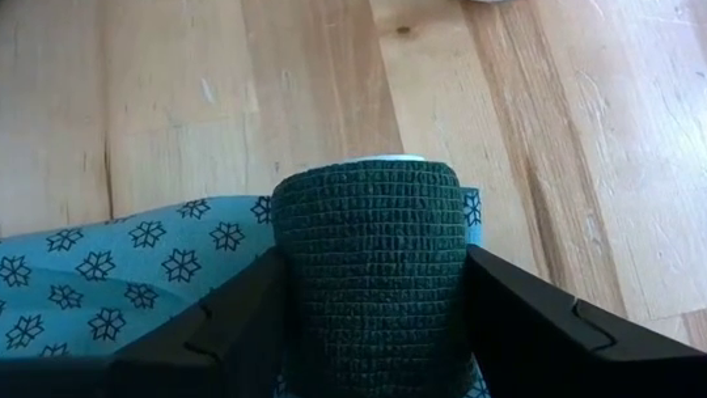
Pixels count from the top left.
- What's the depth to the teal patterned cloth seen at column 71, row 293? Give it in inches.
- 4.5 in
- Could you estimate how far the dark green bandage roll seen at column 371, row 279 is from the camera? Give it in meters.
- 0.092 m
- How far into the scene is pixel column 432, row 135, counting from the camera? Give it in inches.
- 5.5 in
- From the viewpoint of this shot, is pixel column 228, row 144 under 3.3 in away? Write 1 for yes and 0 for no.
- 0
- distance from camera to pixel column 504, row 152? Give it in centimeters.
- 14.1 cm
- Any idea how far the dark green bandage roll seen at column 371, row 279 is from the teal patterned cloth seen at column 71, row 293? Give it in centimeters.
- 8.6 cm
